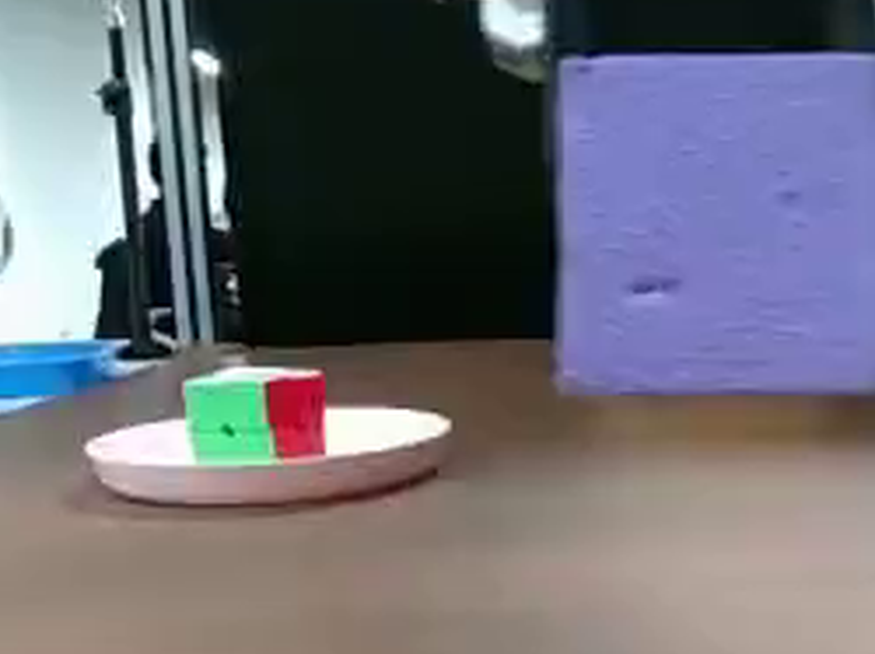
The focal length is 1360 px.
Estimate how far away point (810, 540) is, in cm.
52.7
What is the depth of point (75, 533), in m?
0.59
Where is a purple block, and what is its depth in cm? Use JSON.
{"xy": [729, 176], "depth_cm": 28.5}
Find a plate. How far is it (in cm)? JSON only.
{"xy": [334, 473], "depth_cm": 63.3}
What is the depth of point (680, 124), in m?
0.29
